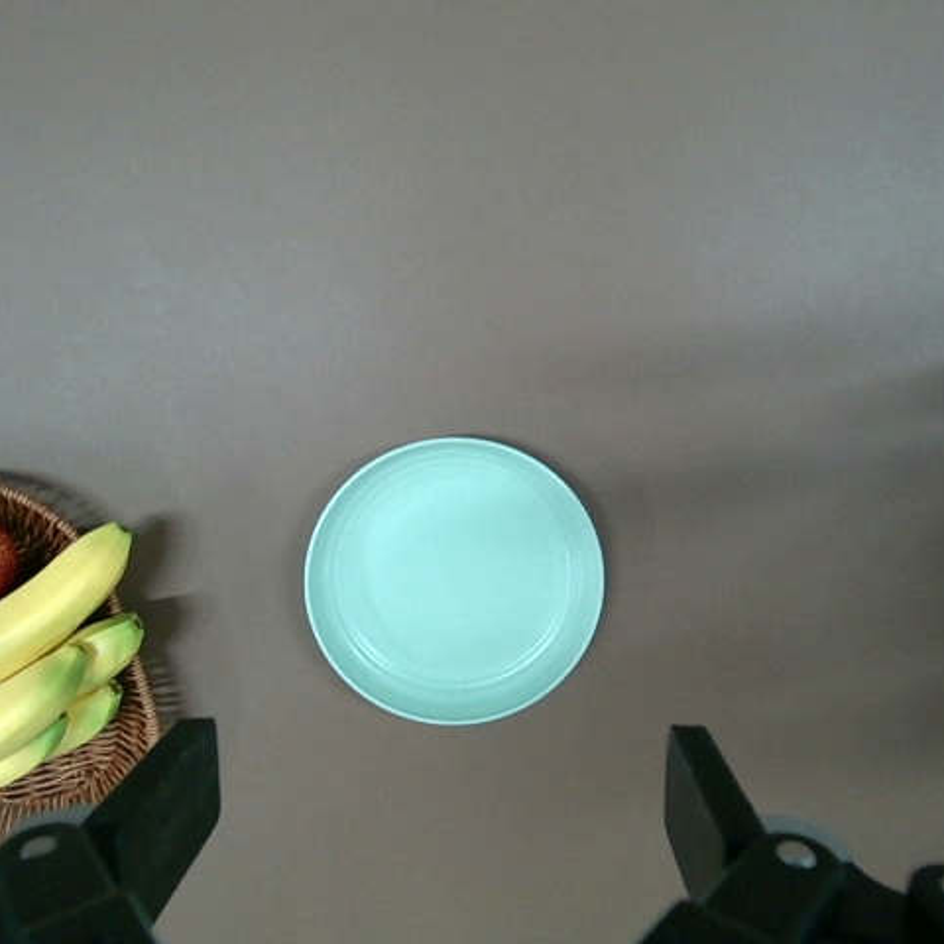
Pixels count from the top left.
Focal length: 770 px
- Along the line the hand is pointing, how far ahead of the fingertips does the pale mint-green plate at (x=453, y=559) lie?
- Roughly 35.9 cm.
